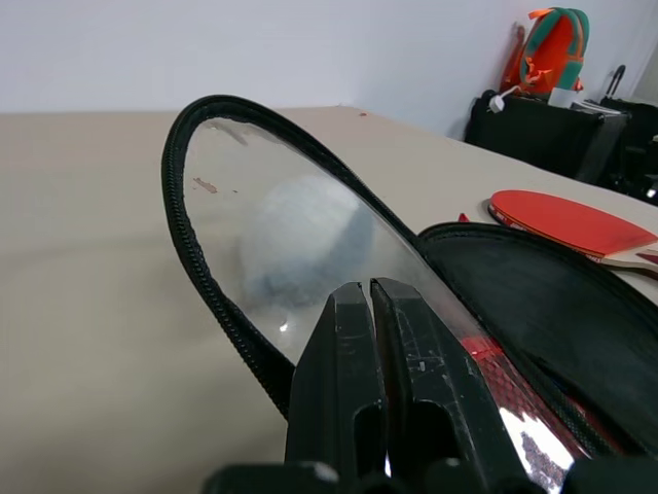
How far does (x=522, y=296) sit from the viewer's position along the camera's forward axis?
0.246 m

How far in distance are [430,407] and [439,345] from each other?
0.041 feet

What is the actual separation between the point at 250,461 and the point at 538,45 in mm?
1198

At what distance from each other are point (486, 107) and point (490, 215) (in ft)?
2.366

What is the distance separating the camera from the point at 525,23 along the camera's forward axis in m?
1.068

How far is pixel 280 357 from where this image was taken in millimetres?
87

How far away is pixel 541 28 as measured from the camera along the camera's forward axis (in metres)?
1.000

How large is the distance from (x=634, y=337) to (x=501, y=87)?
3.582ft

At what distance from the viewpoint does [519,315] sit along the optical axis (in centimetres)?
23.3

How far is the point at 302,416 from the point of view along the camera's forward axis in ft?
0.203

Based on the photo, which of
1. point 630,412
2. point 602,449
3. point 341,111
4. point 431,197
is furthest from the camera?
point 341,111

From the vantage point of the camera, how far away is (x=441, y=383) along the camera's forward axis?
6.3cm

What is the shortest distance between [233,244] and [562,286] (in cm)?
21.4

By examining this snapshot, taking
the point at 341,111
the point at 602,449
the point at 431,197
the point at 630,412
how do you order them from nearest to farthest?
the point at 602,449 → the point at 630,412 → the point at 431,197 → the point at 341,111

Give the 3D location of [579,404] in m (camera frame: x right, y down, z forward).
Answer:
(0.107, 0.068, 0.173)

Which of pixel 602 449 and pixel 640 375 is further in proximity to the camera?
pixel 640 375

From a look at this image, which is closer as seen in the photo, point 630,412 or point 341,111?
point 630,412

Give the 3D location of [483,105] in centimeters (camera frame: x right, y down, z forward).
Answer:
(39.6, -37.8, 104.9)

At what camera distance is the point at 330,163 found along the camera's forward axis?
0.632 ft

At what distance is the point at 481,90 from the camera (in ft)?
3.552

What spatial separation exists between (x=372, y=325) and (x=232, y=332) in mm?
32

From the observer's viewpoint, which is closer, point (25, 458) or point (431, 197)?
point (25, 458)

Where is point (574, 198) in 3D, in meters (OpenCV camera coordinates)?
(0.338, -0.072, 0.559)
